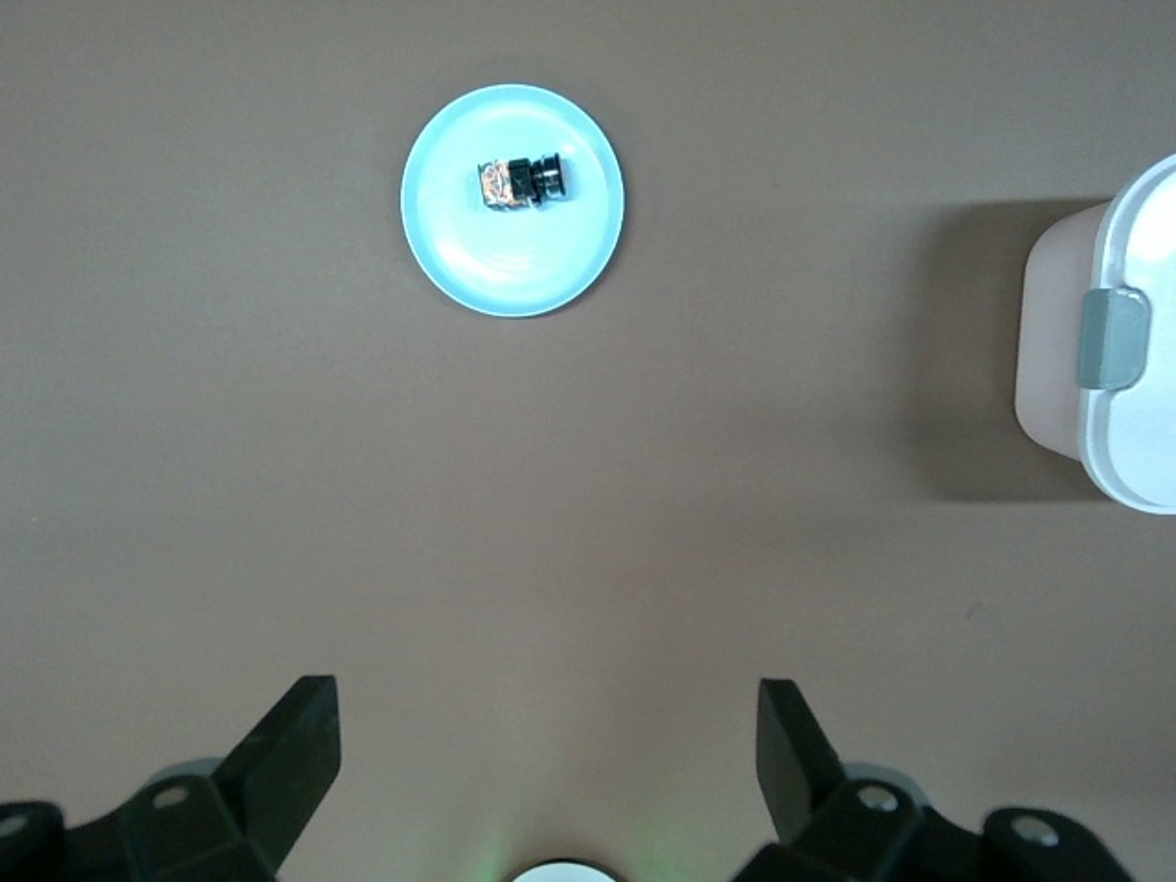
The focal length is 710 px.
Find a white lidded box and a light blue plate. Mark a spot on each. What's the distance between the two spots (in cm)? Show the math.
White lidded box: pixel (1123, 359), depth ≈ 45.6 cm
Light blue plate: pixel (533, 258), depth ≈ 60.5 cm
Difference across the image ≈ 40.7 cm
Depth difference = 60.5 - 45.6 = 14.9 cm
Distance = sqrt(difference across the image^2 + depth difference^2) = sqrt(40.7^2 + 14.9^2) = 43.3 cm
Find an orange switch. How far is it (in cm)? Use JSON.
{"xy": [522, 180], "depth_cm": 57.7}
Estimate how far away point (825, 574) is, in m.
0.650
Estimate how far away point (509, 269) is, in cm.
60.6
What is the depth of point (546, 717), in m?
0.685
